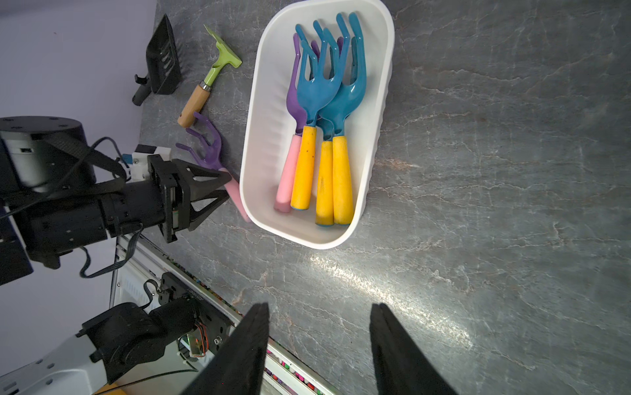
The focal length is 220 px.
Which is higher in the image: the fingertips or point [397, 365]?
the fingertips

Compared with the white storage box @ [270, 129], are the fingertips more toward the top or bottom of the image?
bottom

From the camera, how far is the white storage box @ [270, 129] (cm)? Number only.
30.5

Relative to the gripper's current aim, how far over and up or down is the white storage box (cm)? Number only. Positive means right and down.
-6.6, -2.4

